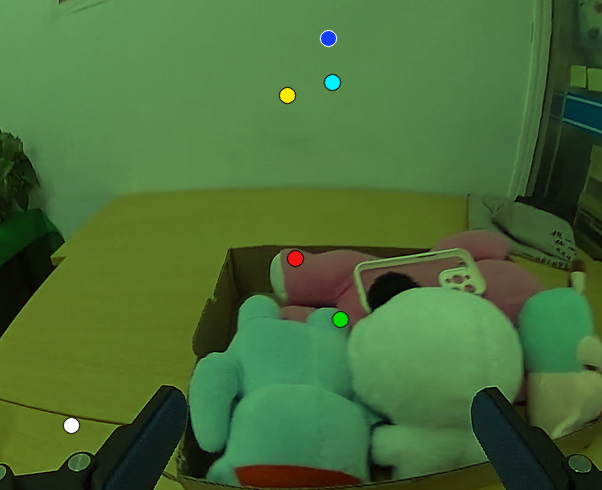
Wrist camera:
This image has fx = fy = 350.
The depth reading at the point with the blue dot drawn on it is 0.822 metres.
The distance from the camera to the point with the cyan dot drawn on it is 0.883 metres.
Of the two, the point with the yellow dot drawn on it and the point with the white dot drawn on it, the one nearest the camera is the point with the white dot drawn on it.
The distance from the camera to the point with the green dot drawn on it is 0.365 metres.
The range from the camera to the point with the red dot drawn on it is 0.438 metres.
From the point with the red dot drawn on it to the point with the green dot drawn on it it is 0.108 metres.
